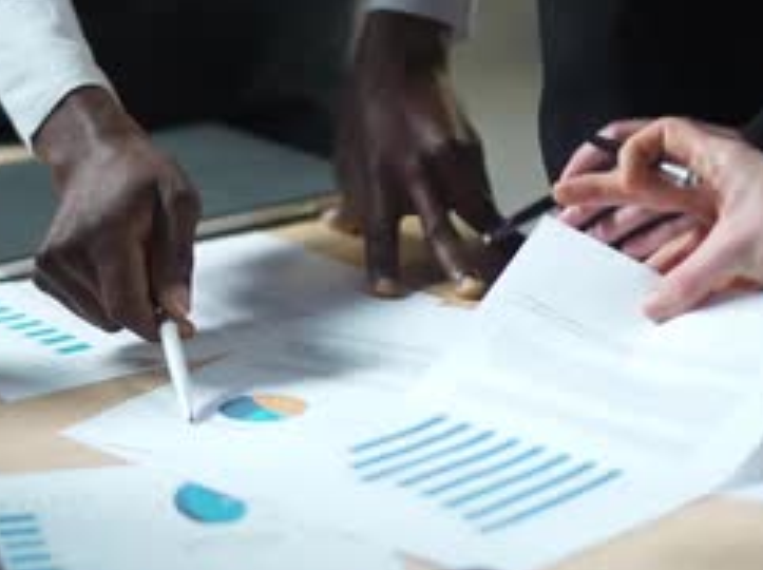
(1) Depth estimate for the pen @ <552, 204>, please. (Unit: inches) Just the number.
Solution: 60.9
